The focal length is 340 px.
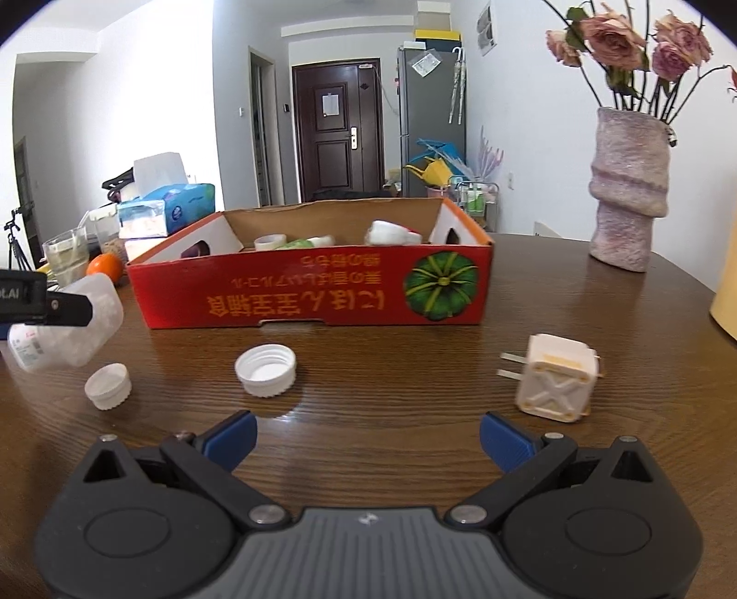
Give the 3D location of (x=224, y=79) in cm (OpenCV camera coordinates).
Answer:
(-122.3, -212.4, 209.8)

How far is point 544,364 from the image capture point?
0.560 ft

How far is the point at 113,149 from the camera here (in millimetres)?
2127

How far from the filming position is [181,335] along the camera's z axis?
0.286m

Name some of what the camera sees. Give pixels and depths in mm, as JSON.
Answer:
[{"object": "white plug adapter", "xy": [558, 385], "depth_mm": 171}, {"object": "tub", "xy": [75, 344], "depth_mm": 148}]

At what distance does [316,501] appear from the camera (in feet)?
0.486

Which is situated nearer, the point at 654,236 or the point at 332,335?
the point at 332,335

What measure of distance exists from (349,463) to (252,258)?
172 mm

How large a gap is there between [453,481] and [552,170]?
4.545ft

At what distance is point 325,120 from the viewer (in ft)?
12.894

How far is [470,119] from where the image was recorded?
2.246 m

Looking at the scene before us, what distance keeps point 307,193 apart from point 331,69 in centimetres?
183.2

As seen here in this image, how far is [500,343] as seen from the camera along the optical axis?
0.843ft

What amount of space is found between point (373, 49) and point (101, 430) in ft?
16.051

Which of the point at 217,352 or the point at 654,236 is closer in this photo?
the point at 217,352

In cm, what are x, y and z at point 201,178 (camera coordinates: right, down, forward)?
(-136.6, -124.8, 233.4)

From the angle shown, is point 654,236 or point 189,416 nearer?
point 189,416

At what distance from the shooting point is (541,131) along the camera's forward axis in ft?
3.732
